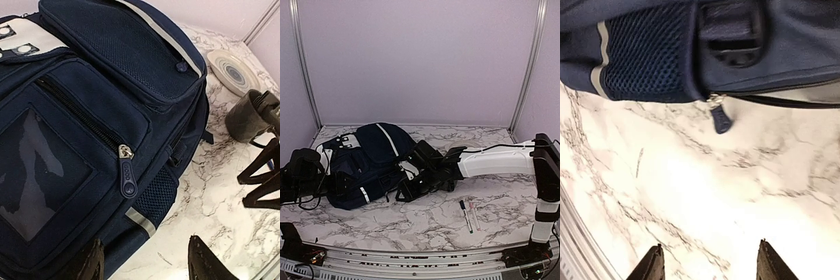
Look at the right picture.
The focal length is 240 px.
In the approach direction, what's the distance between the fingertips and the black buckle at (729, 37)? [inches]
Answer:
2.0 inches
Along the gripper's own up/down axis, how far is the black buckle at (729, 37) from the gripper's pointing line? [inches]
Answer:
3.3 inches up
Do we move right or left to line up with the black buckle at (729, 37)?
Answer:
Right
